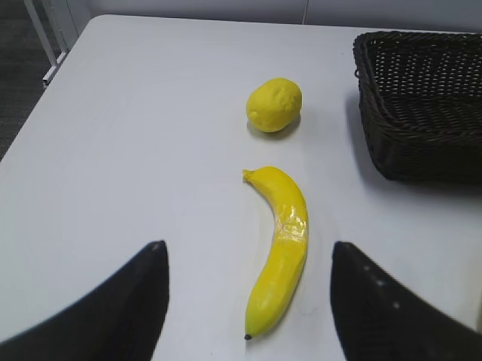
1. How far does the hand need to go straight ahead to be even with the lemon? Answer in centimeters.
Approximately 33.7 cm
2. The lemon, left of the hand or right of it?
Right
